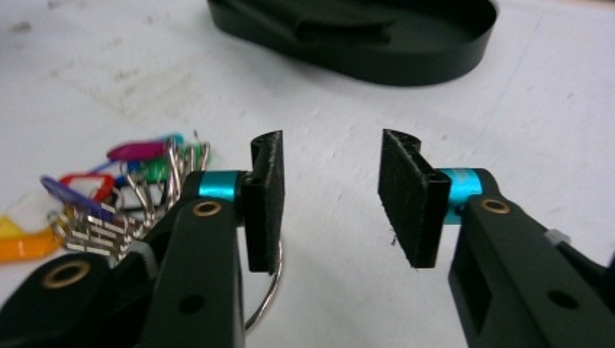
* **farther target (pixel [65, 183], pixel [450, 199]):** Pixel [65, 183].
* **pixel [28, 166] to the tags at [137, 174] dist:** 95mm.
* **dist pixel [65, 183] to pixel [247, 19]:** 195mm.
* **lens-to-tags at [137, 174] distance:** 187mm.
